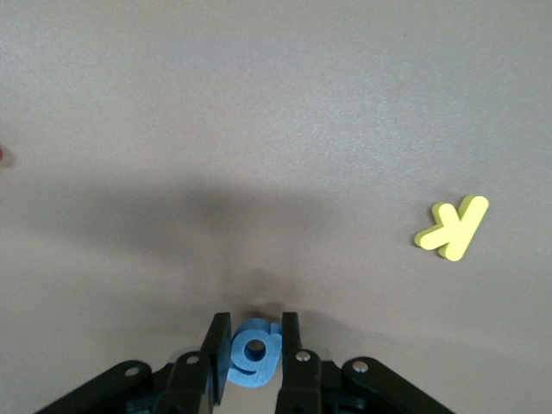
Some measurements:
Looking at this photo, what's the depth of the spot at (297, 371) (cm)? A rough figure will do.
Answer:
11
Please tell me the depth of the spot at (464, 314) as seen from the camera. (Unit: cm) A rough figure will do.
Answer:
17
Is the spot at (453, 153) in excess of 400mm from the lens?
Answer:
No
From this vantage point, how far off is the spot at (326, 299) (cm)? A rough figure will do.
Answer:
17
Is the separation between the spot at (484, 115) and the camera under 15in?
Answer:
Yes
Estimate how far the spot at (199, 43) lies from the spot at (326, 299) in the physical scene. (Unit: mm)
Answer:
138
